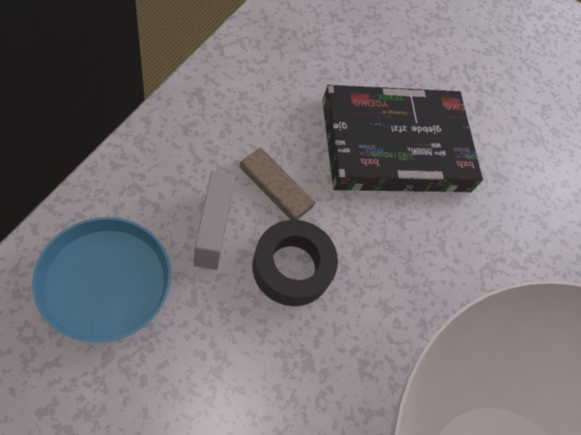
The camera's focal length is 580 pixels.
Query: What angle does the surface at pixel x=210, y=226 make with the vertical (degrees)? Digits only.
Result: 90
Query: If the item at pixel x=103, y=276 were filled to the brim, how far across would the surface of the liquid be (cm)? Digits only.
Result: 8.0
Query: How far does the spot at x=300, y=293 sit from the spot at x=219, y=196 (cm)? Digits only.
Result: 8.3
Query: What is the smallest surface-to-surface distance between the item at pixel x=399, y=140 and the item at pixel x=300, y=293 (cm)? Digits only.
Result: 4.3
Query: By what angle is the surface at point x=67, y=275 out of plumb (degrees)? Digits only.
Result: 90
